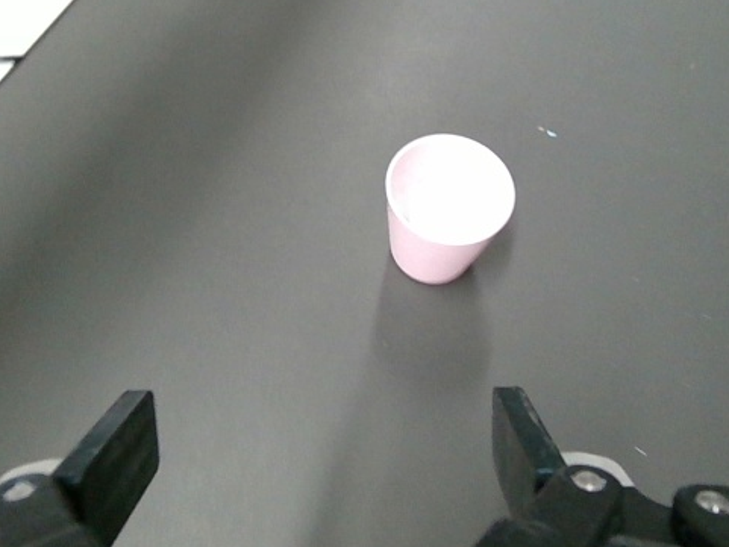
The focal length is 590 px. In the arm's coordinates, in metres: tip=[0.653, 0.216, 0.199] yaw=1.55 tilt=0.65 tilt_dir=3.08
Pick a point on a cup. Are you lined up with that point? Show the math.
Cup: at (449, 209)
Where the gripper would land if lowered vertically: (338, 502)
Offset right in the image ≈ 0.072 m
Offset up in the image ≈ 0.173 m
Image right, in the arm's axes = (cos(yaw), sin(yaw)) = (cos(1.55), sin(1.55)) = (0.021, 1.000)
Image up, in the arm's axes = (-sin(yaw), cos(yaw)) = (-1.000, 0.021)
Move = offset right × image right + offset up × image up = 0.072 × (0.021, 1.000) + 0.173 × (-1.000, 0.021) = (-0.171, 0.076) m
Target = tip + move = (0.653, 0.216) + (-0.171, 0.076) = (0.482, 0.292) m
Length of the move = √((-0.171)² + 0.076²) = 0.187 m
Lined up (within 0.02 m)? 0.187 ≥ 0.02, so no
